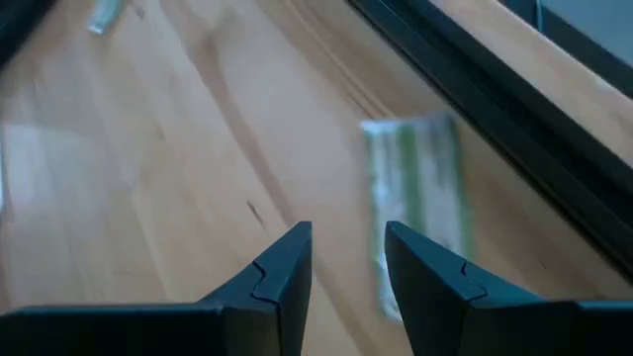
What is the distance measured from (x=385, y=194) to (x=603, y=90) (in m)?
0.082

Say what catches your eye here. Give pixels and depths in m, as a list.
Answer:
- rail (475,94): 0.128 m

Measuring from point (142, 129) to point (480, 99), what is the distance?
0.208 metres

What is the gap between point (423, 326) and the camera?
7.5 cm

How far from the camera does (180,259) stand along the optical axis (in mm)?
182

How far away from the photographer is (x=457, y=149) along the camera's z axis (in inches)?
5.12

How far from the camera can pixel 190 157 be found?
0.636 feet

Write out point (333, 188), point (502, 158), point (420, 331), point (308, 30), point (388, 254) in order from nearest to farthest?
point (420, 331) < point (388, 254) < point (502, 158) < point (333, 188) < point (308, 30)

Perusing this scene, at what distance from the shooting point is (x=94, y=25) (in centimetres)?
27.1

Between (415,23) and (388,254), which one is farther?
(415,23)

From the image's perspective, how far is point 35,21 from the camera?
315 millimetres

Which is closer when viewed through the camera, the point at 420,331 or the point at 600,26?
the point at 420,331

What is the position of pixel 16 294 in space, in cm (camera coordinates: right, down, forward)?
(-23.5, 8.9, 24.2)

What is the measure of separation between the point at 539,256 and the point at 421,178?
0.050 m

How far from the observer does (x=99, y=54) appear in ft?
0.850

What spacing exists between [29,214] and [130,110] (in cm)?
13.0

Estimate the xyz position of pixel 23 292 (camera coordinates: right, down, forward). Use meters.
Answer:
(-0.227, 0.087, 0.239)

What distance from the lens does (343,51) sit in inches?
6.44
